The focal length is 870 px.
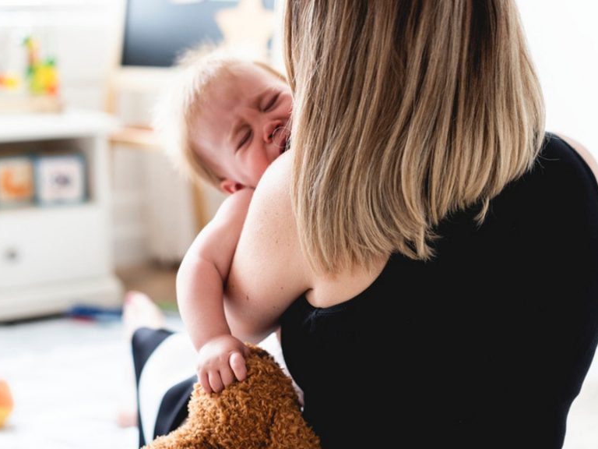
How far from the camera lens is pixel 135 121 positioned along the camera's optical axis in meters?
2.99

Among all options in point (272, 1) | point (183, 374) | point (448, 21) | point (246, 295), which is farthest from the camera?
point (272, 1)

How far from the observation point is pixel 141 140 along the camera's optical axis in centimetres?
254

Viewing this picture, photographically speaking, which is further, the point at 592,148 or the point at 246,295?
the point at 592,148

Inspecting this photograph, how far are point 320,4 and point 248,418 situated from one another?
0.47m

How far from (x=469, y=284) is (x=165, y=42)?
1.97 m

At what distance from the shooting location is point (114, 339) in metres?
2.25

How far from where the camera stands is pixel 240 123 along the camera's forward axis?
4.06 ft

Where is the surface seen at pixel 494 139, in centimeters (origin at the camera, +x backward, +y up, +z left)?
(-88, 9, -20)

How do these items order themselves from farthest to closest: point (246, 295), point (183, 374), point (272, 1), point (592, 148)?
1. point (272, 1)
2. point (592, 148)
3. point (183, 374)
4. point (246, 295)

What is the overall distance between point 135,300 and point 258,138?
0.75 meters

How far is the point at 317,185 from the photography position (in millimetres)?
864

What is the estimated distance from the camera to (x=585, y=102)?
1922mm

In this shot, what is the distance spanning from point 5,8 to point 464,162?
2299mm

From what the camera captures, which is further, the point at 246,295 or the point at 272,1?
the point at 272,1

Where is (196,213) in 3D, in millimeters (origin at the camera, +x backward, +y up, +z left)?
(-2829, 37, 336)

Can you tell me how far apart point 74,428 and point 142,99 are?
1.54 meters

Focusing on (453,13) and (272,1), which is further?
(272,1)

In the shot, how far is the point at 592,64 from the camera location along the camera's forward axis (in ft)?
6.20

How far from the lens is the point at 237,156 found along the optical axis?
1.25m

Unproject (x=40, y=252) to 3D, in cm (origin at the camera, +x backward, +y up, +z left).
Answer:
(-244, -8, 73)

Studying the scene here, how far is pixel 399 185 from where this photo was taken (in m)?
0.87

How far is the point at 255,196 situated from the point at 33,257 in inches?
64.2
